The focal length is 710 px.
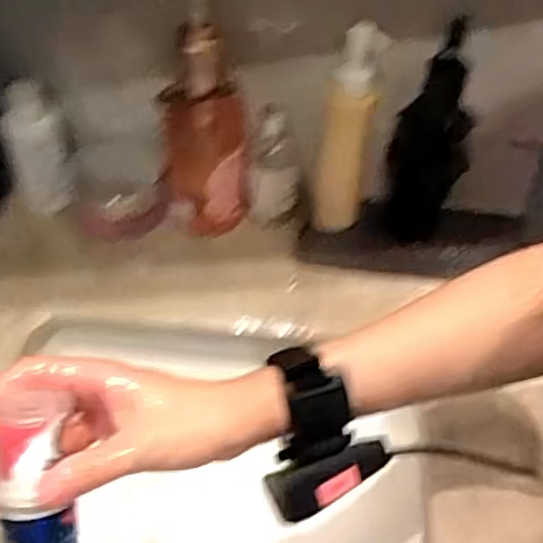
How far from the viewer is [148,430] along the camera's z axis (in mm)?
345

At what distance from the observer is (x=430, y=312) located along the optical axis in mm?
387

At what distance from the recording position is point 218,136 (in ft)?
1.98

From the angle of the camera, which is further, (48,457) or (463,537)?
(463,537)

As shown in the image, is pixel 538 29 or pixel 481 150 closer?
pixel 538 29

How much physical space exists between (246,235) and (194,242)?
48 mm

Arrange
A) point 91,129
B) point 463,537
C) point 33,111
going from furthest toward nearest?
point 91,129 > point 33,111 > point 463,537

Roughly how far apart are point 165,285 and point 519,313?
1.044 ft

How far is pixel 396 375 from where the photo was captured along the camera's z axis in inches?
14.87

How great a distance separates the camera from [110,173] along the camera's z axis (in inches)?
27.16

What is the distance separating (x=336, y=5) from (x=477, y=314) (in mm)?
302

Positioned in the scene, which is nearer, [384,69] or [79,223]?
[384,69]

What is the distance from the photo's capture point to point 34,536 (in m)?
0.34

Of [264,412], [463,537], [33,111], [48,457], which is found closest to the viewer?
[48,457]

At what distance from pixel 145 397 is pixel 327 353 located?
0.10 metres

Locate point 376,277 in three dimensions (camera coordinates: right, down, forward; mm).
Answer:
(92, 6, 615)

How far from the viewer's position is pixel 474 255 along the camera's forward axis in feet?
2.14

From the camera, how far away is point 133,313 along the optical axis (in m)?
0.60

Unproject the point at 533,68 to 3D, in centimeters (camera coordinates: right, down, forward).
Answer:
(21.4, -16.6, 58.1)

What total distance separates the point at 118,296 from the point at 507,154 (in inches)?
14.35

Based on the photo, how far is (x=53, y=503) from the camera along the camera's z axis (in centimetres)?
32.6

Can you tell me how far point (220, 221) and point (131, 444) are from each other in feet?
1.05

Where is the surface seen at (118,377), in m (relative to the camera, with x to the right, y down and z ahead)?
(-0.078, 0.054, 0.357)
